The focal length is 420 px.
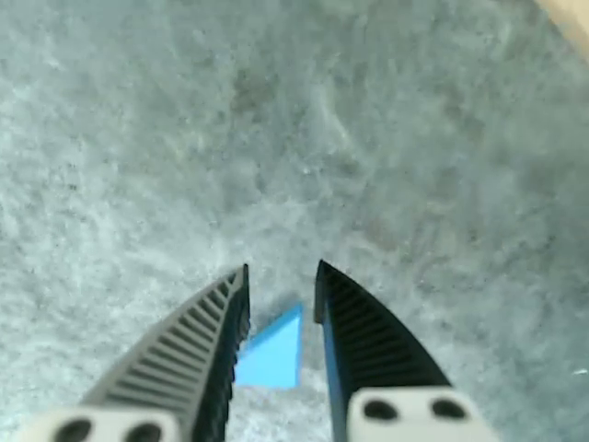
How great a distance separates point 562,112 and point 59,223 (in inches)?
6.06

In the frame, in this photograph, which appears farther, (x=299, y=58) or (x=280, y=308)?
(x=280, y=308)

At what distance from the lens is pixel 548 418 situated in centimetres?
17.3

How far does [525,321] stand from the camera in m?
0.149

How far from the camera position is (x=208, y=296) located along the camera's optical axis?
0.109 m

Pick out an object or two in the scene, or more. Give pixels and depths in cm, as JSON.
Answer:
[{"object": "light blue triangle", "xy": [273, 350], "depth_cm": 14.8}, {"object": "tray", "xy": [571, 18], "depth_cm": 10.5}]

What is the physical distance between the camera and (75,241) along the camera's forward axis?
13.7 cm

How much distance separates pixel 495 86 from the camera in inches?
4.54

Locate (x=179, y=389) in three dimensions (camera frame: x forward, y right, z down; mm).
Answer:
(82, -20, 33)

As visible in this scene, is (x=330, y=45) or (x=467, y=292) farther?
(x=467, y=292)

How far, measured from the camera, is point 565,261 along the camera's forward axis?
0.456ft

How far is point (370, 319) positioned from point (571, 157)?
0.258 feet

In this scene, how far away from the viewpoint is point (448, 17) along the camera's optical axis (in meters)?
0.109

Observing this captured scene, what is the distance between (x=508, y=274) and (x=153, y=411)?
11.9 centimetres

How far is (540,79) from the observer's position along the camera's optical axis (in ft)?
0.375

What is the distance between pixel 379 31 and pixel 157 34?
2.27 inches

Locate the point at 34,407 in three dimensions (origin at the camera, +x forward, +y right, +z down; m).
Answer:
(0.167, -0.100, 0.076)
